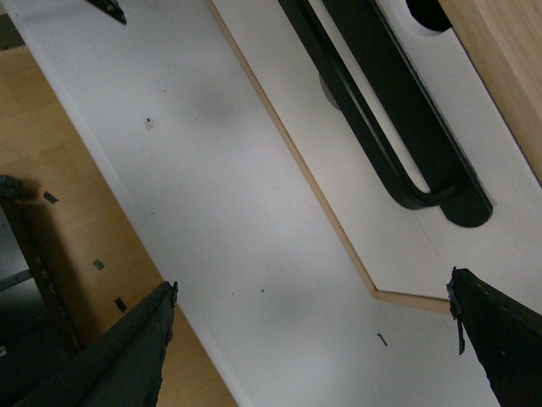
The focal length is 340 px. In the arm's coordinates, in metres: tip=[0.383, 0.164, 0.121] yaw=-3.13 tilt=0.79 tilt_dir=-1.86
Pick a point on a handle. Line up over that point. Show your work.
Handle: at (458, 186)
Where the gripper would land: (211, 283)
Error right in the picture ~ 0.094 m
Error up in the picture ~ 0.047 m
Picture right, in the arm's axes = (cos(yaw), sin(yaw)) = (cos(-3.13), sin(-3.13)) = (-1.000, -0.012)
Picture up, in the arm's axes = (-sin(yaw), cos(yaw)) = (0.012, -1.000)
Move = error right * picture right + error up * picture up = 0.094 * (-1.000, -0.012) + 0.047 * (0.012, -1.000) = (-0.093, -0.048) m
New position = tip + move = (0.383, 0.164) + (-0.093, -0.048) = (0.290, 0.116) m
Distance to move = sqrt((-0.093)**2 + (-0.048)**2) = 0.105 m
Lined up before moving (within 0.02 m)? 0.105 >= 0.02, so no
